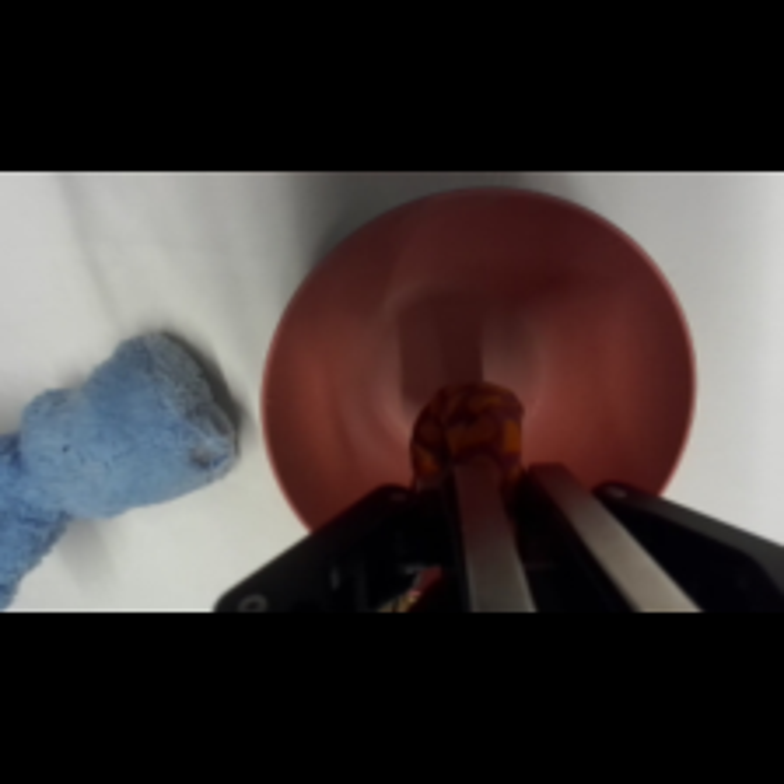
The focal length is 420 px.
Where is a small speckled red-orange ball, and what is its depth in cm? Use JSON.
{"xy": [467, 425], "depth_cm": 13.3}
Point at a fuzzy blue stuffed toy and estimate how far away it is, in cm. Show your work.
Location: (106, 446)
Edge pixels: (49, 392), (122, 512)
Apparent size = sqrt((122 - 49)^2 + (512 - 392)^2) = 140 px
True size ≈ 6.5 cm
Distance = focal length * true size / apparent size = 420 * 6.5 / 140 = 19.5 cm
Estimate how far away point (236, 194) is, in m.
0.200
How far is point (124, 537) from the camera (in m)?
0.255
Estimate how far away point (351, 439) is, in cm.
21.6
